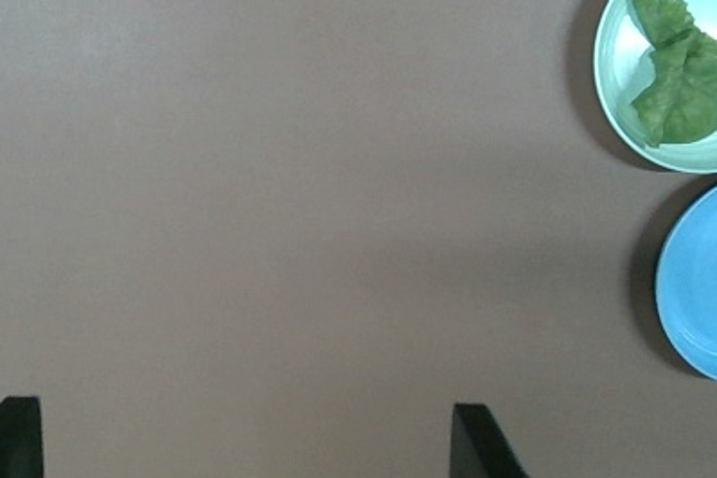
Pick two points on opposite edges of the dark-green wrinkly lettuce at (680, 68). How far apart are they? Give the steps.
Actual size ≈ 11.8 cm
Endpoints: (678, 1), (683, 143)
Apparent size = √((683 - 678)² + (143 - 1)²) = 142 px
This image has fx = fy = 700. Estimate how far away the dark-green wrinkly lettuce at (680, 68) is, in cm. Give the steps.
Depth = focal length · actual size / apparent size = 700 · 11.8 / 142 = 58.2 cm
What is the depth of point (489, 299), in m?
0.619
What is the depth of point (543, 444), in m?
0.639
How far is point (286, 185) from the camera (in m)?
0.600
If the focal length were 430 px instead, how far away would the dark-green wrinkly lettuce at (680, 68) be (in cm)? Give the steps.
Depth = focal length · actual size / apparent size = 430 · 11.8 / 142 = 35.7 cm
